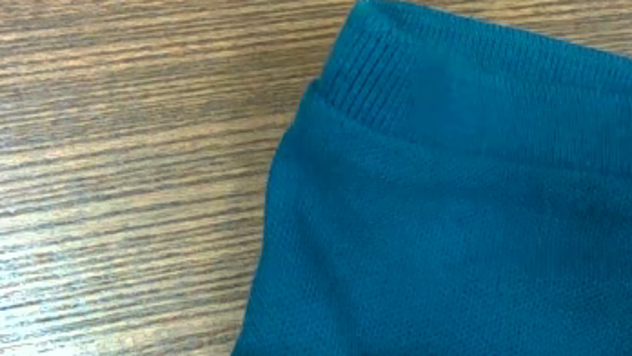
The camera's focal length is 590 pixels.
From the camera, how far is the spot at pixel (560, 37) (inches)?

5.0 inches

What distance is the spot at pixel (249, 168) from the camera at (inches)?

4.8 inches

If I'm looking through this camera, how far away is the spot at pixel (175, 231) (inches)?

4.7 inches

distance camera the spot at pixel (360, 162)
(Unit: inches)

4.7 inches

Measure how far the spot at pixel (560, 37) and the spot at pixel (402, 155) are from each other. (Unit: inches)

1.8 inches

